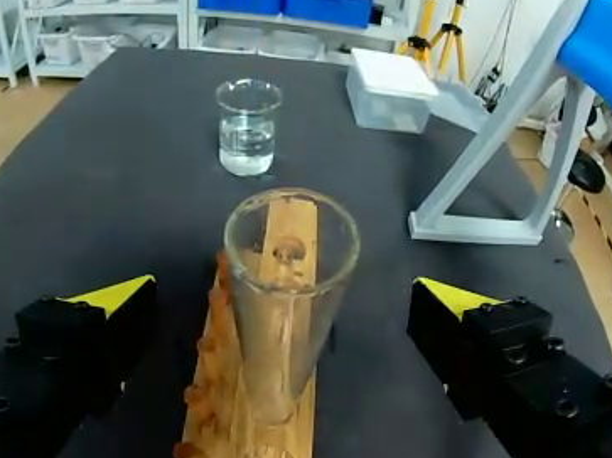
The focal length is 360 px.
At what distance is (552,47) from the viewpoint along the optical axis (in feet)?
0.617

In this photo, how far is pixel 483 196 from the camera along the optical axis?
0.394m

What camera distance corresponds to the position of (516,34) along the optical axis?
1932 mm

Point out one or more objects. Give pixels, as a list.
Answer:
- clear glass tube (290, 297)

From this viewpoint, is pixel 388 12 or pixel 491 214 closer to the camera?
pixel 491 214

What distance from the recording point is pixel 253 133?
0.329 m

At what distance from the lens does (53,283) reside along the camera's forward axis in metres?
0.243

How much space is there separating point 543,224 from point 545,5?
8.303 feet

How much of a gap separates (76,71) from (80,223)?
6.781 feet

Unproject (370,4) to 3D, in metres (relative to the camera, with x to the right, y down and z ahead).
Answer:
(0.308, -1.002, 1.361)

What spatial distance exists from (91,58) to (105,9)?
33.6cm

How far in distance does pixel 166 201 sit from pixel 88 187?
0.091 metres

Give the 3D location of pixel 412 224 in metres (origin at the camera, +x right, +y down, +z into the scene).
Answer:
(0.104, -0.002, 0.339)

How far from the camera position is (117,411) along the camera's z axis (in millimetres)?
195

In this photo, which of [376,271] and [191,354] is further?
[376,271]

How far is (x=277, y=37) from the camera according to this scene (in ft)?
5.920

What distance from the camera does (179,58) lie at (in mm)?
543

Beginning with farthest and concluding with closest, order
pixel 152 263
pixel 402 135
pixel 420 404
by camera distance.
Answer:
1. pixel 402 135
2. pixel 152 263
3. pixel 420 404
